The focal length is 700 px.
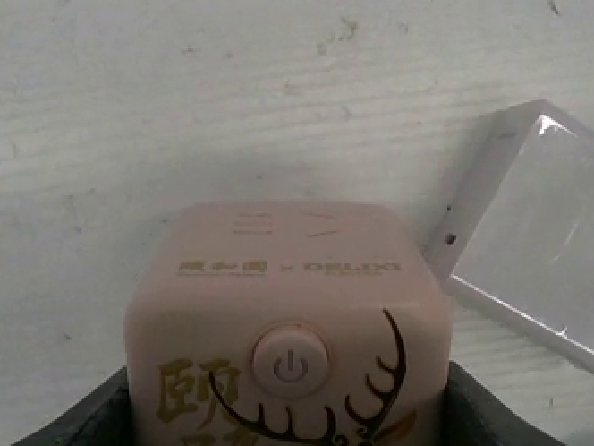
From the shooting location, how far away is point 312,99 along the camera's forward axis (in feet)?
0.631

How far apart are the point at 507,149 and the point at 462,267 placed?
33 mm

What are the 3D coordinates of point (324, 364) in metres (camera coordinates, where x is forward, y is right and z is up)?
(0.106, 0.004, -0.022)

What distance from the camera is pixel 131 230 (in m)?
0.191

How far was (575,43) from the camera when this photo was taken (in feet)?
0.647

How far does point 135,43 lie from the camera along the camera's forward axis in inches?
7.41

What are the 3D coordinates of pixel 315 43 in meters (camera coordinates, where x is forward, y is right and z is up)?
(0.192, 0.005, 0.048)

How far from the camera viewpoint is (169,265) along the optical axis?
115 mm

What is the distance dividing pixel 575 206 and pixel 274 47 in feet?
0.293

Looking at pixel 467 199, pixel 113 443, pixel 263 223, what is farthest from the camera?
pixel 467 199

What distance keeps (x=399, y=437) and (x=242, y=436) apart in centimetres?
2.5

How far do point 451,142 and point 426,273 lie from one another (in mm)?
87

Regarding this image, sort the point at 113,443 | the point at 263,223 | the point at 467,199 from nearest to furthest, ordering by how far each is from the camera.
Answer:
the point at 113,443, the point at 263,223, the point at 467,199

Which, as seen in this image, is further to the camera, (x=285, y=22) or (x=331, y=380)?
(x=285, y=22)

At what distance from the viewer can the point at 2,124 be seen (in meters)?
0.187

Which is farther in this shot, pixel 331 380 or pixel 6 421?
pixel 6 421

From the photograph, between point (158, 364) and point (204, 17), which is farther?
point (204, 17)

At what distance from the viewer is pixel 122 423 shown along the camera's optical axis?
111 millimetres

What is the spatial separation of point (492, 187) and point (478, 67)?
42 millimetres

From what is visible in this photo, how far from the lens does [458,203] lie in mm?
191

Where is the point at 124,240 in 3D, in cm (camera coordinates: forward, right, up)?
(19.1, -4.6, -0.5)

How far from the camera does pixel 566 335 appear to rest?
17.3 cm
